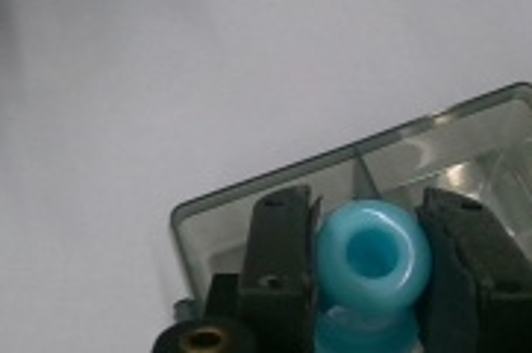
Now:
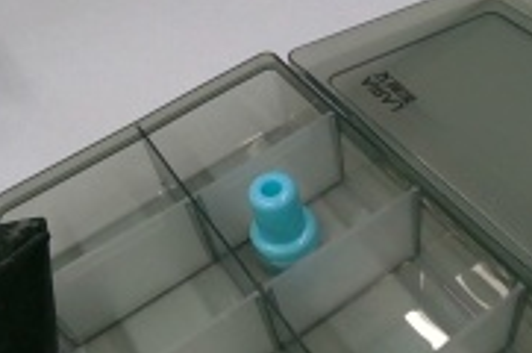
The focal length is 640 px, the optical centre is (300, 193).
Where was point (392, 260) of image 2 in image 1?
out of view
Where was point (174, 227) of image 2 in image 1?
hidden
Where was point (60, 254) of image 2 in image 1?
[228, 252]
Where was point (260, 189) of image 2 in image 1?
hidden
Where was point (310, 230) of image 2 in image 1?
hidden
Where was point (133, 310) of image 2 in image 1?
hidden
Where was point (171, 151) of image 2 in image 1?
[380, 171]
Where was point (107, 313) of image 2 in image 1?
hidden
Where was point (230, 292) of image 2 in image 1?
out of view
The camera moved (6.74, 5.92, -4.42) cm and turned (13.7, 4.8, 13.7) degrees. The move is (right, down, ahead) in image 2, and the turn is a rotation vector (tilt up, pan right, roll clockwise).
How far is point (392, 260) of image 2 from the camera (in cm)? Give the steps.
Match in image 1: out of view, so can't triangulate
Depth ~ 23.7 cm
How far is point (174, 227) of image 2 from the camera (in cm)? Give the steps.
Match in image 1: hidden, so can't triangulate
Depth ~ 23.2 cm
